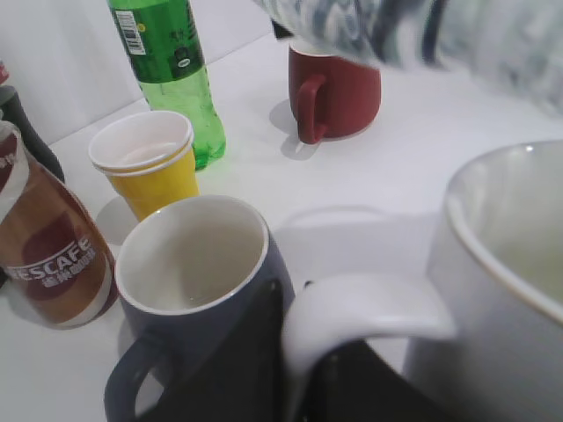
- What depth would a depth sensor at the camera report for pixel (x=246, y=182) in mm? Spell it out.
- Three hundred ninety-one millimetres
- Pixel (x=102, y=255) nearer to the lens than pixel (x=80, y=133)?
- Yes
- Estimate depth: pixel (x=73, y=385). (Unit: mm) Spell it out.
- Two hundred fifty-six millimetres
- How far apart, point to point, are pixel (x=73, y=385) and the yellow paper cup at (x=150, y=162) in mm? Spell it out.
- One hundred forty-two millimetres
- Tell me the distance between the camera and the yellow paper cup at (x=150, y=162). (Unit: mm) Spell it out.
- Two hundred eighty-six millimetres
